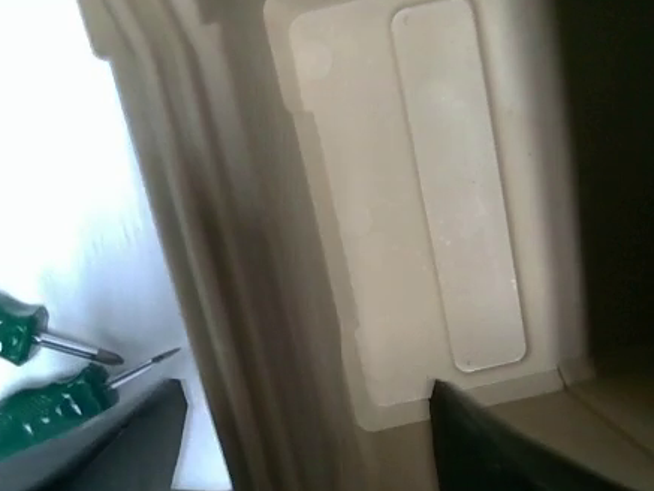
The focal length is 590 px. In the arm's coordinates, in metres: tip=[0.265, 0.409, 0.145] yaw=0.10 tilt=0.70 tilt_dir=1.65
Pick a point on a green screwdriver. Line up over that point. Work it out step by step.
Green screwdriver: pixel (29, 416)
Where the gripper would land: (306, 392)
Error right in the picture ≈ -0.125 m
Error up in the picture ≈ -0.045 m
Picture right, in the arm's axes = (cos(yaw), sin(yaw)) = (cos(0.10), sin(0.10)) = (0.995, 0.100)
Picture up, in the arm's axes = (-sin(yaw), cos(yaw)) = (-0.100, 0.995)
Move = error right × picture right + error up × picture up = -0.125 × (0.995, 0.100) + (-0.045) × (-0.100, 0.995) = (-0.120, -0.057) m
Target = tip + move = (0.265, 0.409) + (-0.120, -0.057) = (0.145, 0.352) m
Distance to move = √((-0.120)² + (-0.057)²) = 0.133 m
Already lined up (within 0.02 m)? 0.133 ≥ 0.02, so no
